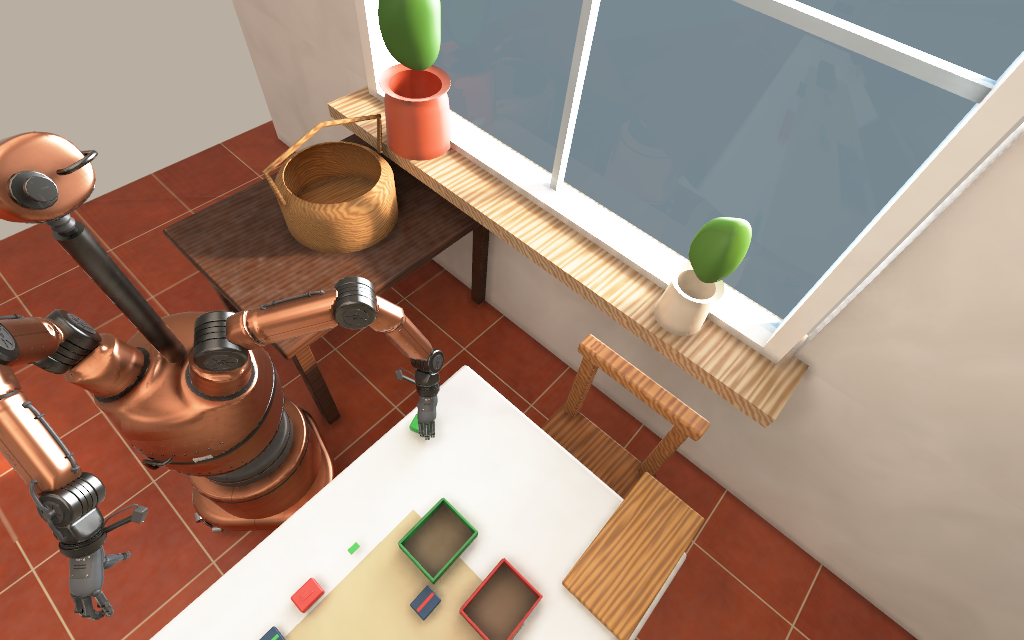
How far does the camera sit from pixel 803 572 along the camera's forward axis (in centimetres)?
211.3

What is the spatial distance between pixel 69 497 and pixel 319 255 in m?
1.226

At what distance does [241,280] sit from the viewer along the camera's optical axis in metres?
1.860

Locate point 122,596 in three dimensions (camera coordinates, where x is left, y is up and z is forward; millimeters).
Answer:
(1424, -1011, 1873)

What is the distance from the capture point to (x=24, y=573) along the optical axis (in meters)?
1.890

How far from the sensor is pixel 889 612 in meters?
2.025

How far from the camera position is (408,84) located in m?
1.995

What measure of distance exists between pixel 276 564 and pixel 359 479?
10.85 inches

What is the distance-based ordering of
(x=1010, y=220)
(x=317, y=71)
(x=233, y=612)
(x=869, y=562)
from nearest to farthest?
1. (x=1010, y=220)
2. (x=233, y=612)
3. (x=869, y=562)
4. (x=317, y=71)

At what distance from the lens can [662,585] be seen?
1319 millimetres

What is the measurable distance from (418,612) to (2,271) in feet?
9.656

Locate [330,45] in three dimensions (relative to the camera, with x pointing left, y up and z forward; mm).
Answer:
(832, 1258, 2348)

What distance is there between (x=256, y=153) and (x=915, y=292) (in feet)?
11.512

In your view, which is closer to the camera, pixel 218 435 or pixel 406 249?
pixel 218 435

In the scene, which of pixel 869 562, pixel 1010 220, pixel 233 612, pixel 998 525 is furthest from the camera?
pixel 869 562

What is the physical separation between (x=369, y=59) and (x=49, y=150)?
1.505 m

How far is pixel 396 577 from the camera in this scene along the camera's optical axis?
1289mm

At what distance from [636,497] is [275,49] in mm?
2829

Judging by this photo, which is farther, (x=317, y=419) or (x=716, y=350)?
(x=317, y=419)

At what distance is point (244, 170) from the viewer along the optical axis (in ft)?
10.575

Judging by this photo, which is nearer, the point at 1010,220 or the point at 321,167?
the point at 1010,220

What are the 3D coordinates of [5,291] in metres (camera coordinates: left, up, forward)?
(2.546, 0.143, 2.575)

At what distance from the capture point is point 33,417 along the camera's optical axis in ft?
2.800
